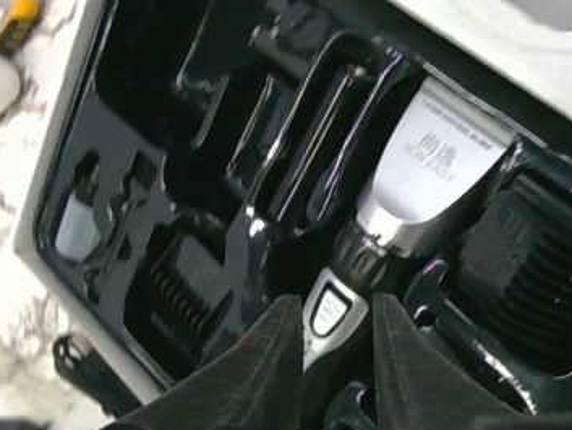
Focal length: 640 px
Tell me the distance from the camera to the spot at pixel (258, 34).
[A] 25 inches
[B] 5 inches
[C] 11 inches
C
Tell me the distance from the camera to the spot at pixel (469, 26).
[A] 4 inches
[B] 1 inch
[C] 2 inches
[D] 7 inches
D
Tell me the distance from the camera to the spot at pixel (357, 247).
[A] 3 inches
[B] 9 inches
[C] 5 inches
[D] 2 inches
B
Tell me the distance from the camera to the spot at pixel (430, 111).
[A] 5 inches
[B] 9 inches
B
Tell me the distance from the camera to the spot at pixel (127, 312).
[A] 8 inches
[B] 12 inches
B
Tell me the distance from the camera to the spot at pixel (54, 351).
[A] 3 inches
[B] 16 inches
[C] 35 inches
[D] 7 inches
B
